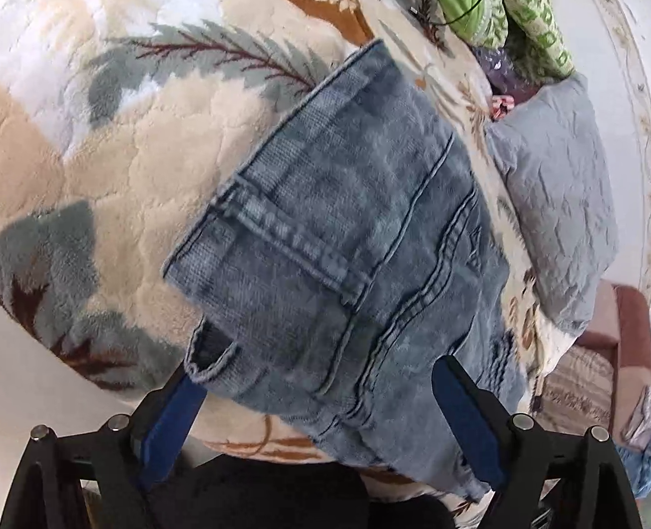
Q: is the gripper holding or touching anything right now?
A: its jaws are open around the near end of the denim, and it doesn't clearly have a grip on anything.
Q: How far is the grey pillow at x=555, y=201 from me, looking through this camera? Use meters. Tell me briefly.
A: 0.50 m or so.
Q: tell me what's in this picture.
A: a folded piece of grey-blue denim lies on a beige blanket with a leaf pattern, with a grey pillow and some green fabric off to the side and two dark gripper jaws at the bottom.
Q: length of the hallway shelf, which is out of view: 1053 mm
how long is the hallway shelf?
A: the hallway shelf is 1053 mm long.
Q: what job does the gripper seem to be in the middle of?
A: it looks like it's folding or handling a piece of denim clothing on a soft blanket.
